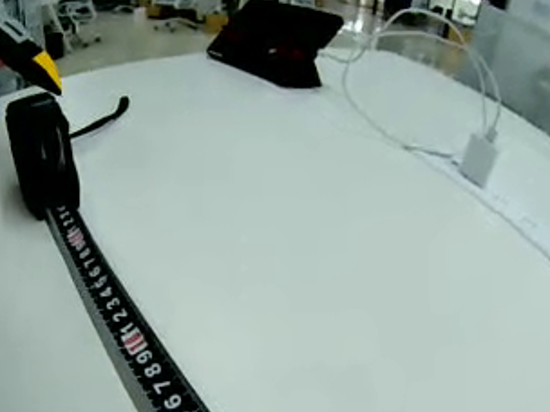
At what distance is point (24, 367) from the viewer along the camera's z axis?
15.9 cm

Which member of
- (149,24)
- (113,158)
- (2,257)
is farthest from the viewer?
(149,24)

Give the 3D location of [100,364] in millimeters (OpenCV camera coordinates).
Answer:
(-90, 82, 172)

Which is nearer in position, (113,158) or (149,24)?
(113,158)

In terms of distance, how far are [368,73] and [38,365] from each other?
0.719 m

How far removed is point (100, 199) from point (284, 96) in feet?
1.035

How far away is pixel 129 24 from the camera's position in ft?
13.764

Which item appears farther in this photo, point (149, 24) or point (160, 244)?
point (149, 24)

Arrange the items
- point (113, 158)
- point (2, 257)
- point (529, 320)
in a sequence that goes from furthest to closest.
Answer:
point (113, 158), point (529, 320), point (2, 257)

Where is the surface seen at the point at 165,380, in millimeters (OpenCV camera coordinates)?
(-50, 82, 161)

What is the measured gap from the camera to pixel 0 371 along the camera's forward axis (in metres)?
0.153

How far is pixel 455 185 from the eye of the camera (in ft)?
1.286

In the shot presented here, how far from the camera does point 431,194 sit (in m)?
0.365

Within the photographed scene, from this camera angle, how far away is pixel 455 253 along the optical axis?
295 mm

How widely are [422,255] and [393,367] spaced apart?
0.364 feet

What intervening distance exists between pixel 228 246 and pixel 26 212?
169 mm

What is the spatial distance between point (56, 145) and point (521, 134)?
2.503 feet

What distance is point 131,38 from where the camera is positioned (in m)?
3.669

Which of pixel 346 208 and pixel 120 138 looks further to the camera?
pixel 120 138

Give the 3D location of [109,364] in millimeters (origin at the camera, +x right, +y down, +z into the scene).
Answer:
(-85, 82, 173)

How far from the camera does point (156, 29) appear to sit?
13.168 ft

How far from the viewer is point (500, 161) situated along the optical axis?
0.485 m

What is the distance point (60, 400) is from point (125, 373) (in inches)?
1.49
